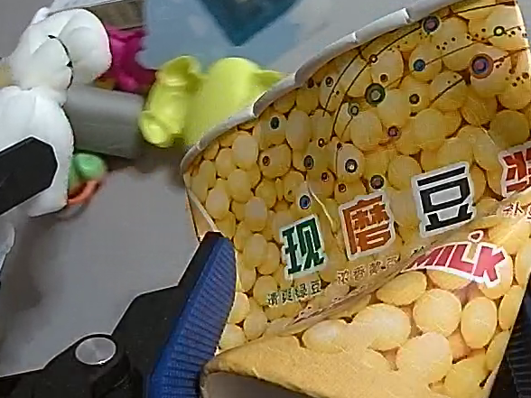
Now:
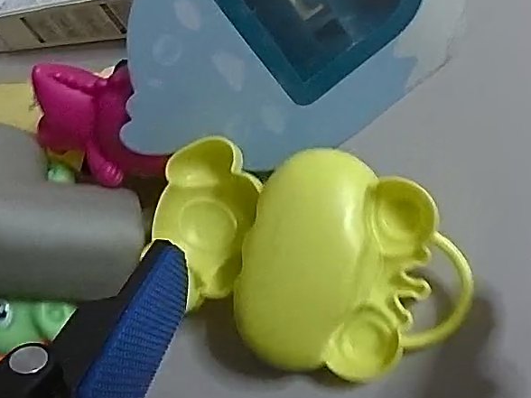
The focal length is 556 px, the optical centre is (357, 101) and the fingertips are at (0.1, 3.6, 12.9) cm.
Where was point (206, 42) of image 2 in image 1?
[185, 9]
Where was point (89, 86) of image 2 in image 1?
[124, 38]
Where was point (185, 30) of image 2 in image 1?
[174, 3]
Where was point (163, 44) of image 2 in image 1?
[162, 10]
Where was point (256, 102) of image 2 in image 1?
[210, 43]
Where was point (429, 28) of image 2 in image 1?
[308, 9]
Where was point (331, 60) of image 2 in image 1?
[254, 21]
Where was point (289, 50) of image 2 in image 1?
[232, 16]
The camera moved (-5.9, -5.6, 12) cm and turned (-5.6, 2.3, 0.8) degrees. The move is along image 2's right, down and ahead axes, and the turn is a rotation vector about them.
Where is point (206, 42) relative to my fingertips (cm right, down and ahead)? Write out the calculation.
Match in image 1: (185, 9)
Lens distortion: small
Corrected for the turn = (185, 9) rotated by (5.6, -2.3, -0.8) degrees = (155, -47)
Shift in y = -47 - 42 = -89 px
Pixels from centre = -47 - 101 = -148 px
Depth = (focal length * move down - pixels from centre * move ahead) / shift = (556 * (-5.6) - (-148) * 12) / (-89) = (-3113.6 - (-1776)) / (-89) = -1337.6 / (-89) = 15.0 cm
Right of the camera: about -4.2 cm
Down from the camera: about -1.6 cm
From the fingertips = (right, down, depth) - fingertips = (-4.2, -1.6, 15.0) - (0.1, 3.6, 12.9) = (-4.3, -5.2, 2.1) cm
Between the fingers? no
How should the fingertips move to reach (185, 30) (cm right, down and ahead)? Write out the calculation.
Match in image 1: (174, 3)
Lens distortion: too large to triangulate
Depth by eye: about 14.1 cm
Right of the camera: about -4.5 cm
Down from the camera: about -1.9 cm
From the fingertips = (right, down, depth) - fingertips = (-4.5, -1.9, 14.1) - (0.1, 3.6, 12.9) = (-4.6, -5.5, 1.2) cm
Between the fingers? no
